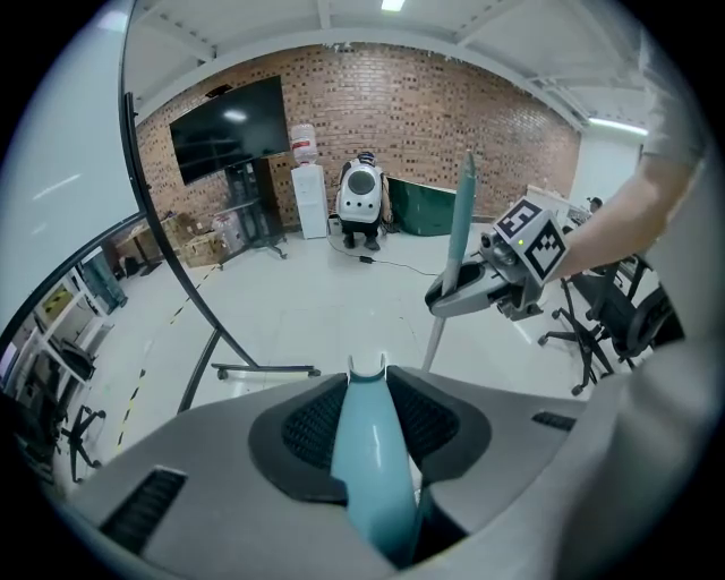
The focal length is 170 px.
### How far away does pixel x=386, y=293 sit from the point where this was shot?
1.21 meters

### Range to pixel x=444, y=314?
0.21 meters

### Do you think pixel x=410, y=273 or pixel x=344, y=240 is closer to the camera?
pixel x=410, y=273

### Is the separation between pixel x=307, y=312 and the camera under 0.4 meters? Write 1 for yes and 0 for no.
0

### Need the closer of pixel x=244, y=300 and pixel x=394, y=144 to the camera.
pixel x=244, y=300

